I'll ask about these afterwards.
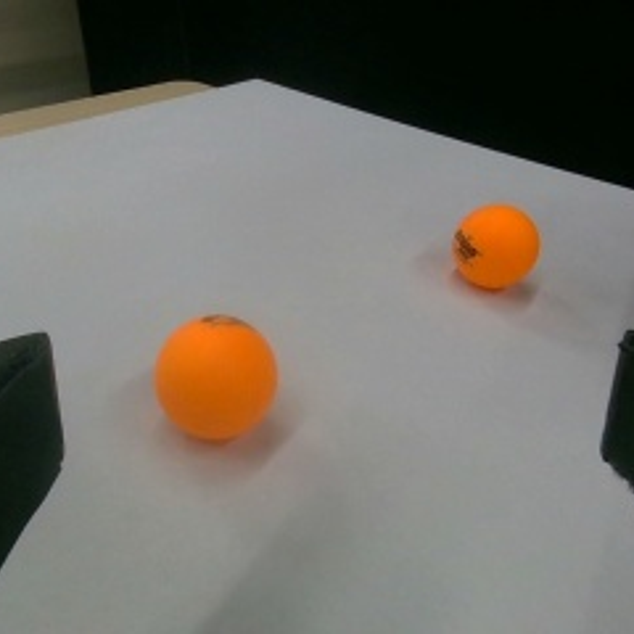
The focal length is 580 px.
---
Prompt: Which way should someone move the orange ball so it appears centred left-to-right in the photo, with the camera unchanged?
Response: Right

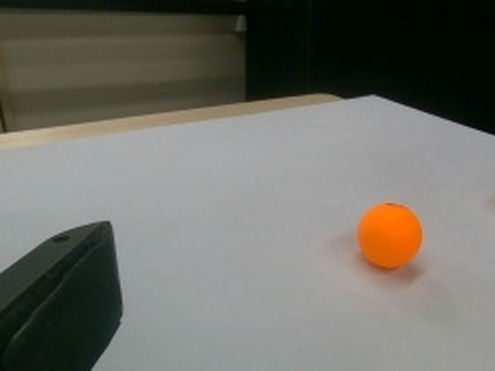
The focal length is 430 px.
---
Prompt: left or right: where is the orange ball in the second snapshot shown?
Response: Right

